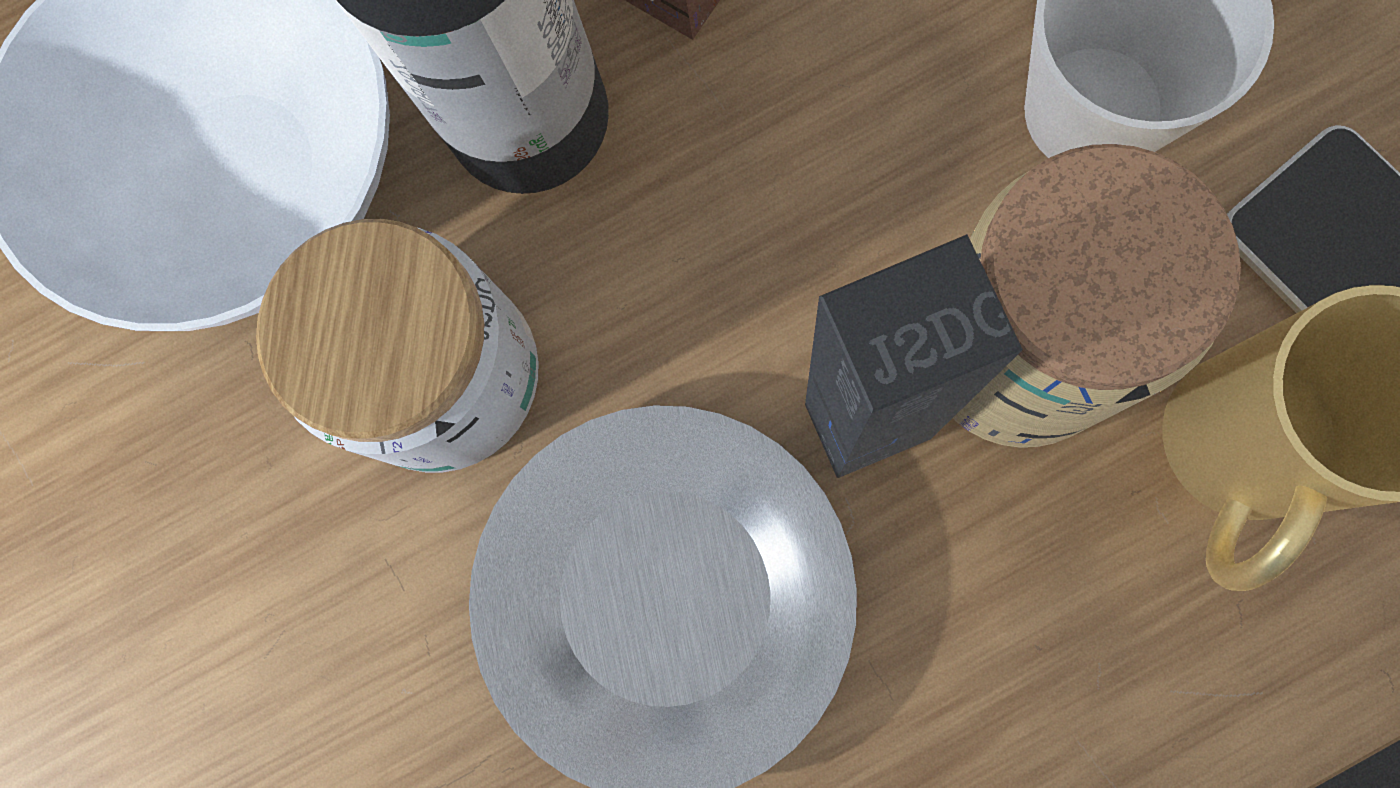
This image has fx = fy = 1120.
Give the depth of the bowl at <181, 150> relative to the camera. Report lengths in centimetres. A rough figure will do. Tell me briefly.

From the viewpoint of this photo, the bowl at <181, 150> is 52cm away.

What distance is the jar at <396, 347> from the camera at? Report lengths in centimetres. A rough figure will do. Tell me briefly.

Seen from the camera, the jar at <396, 347> lies at a depth of 40cm.

Measure the jar at <396, 347> to the box at <904, 354>, straight line. Report lengths in centimetres. A rough figure will do. Tell me briefly.

The real-world distance between the jar at <396, 347> and the box at <904, 354> is approximately 20cm.

How distant is point <543, 326> from the bowl at <181, 150>? Report lengths in centimetres. A rough figure will do. Tell me briefly.

A straight line from the bowl at <181, 150> to point <543, 326> would be 19cm long.

depth from camera for point <1230, 96>
Report lengths in centimetres. A rough figure will do. Tell me briefly.

The camera sees point <1230, 96> at a depth of 41cm.

